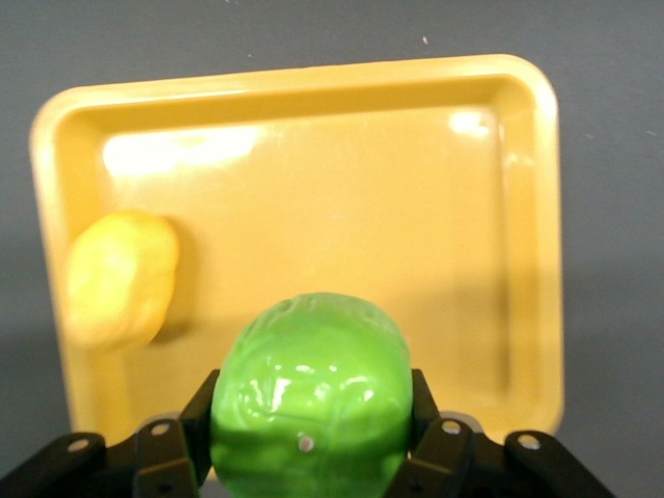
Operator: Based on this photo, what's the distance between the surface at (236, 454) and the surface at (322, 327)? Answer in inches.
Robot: Estimated: 1.7 inches.
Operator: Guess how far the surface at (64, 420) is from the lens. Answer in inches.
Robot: 11.6 inches or so.
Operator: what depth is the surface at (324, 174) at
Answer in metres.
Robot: The depth is 0.278 metres.
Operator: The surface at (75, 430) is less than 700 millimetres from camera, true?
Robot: yes
